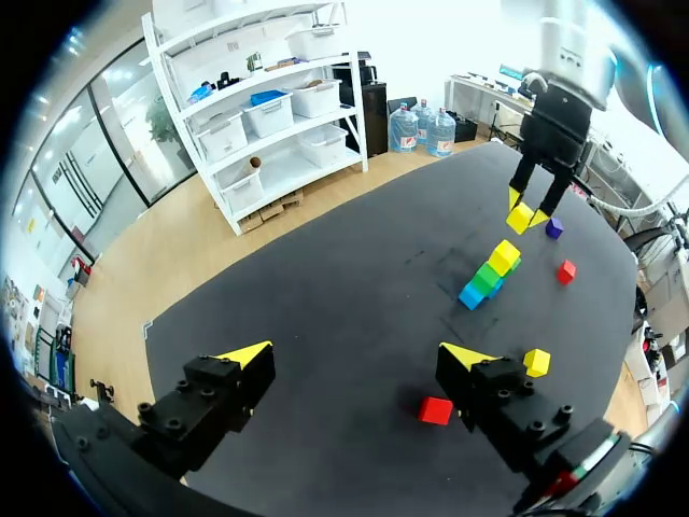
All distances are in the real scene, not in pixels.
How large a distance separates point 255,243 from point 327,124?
104.4 cm

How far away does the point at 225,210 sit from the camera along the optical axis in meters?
1.285

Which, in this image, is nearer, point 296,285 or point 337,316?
point 337,316

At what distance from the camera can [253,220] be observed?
146.4cm

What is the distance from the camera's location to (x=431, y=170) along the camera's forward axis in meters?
0.498

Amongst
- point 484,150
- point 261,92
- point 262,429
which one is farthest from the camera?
point 261,92

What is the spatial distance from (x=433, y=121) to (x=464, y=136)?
0.603 metres

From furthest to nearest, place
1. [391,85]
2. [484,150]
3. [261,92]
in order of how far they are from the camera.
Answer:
[391,85] → [261,92] → [484,150]

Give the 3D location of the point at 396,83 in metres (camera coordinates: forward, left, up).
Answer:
(1.659, -0.407, 1.742)

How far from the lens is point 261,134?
1.098m

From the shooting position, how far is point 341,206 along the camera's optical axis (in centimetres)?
44.1

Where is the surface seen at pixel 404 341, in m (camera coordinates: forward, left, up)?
(0.281, -0.065, -0.104)

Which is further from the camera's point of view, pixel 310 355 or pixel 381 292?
pixel 381 292

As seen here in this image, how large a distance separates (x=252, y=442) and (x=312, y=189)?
1681mm

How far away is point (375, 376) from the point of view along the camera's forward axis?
259mm

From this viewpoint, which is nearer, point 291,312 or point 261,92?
point 291,312

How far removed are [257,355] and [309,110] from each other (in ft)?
4.882

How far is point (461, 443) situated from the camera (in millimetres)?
190

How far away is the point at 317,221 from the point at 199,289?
0.866 feet

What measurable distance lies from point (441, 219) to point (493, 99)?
2.886 metres

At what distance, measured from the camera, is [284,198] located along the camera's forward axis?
156.0cm

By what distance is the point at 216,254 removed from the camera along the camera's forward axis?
137.6cm

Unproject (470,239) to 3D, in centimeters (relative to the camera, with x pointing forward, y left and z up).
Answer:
(36.9, -20.9, 4.3)
